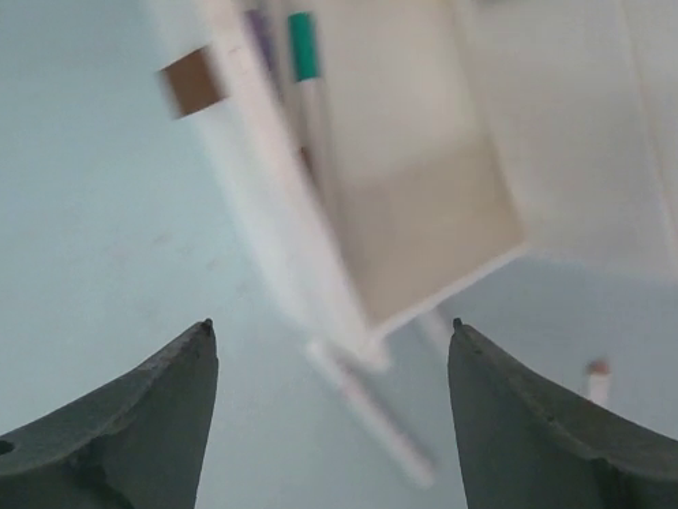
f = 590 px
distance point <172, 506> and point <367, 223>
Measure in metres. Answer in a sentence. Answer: The 3D distance between point <172, 506> and point <367, 223> comes to 0.221 m.
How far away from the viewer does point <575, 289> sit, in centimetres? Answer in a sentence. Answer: Looking through the camera, point <575, 289> is about 39.5 cm away.
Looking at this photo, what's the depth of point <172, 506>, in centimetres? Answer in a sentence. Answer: From the viewpoint of this photo, point <172, 506> is 10.4 cm away.
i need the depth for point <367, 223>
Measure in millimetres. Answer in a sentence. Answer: Looking through the camera, point <367, 223> is about 312 mm away.
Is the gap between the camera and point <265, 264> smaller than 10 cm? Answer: No.
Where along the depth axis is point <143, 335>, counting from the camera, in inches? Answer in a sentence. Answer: Looking through the camera, point <143, 335> is about 10.9 in away.
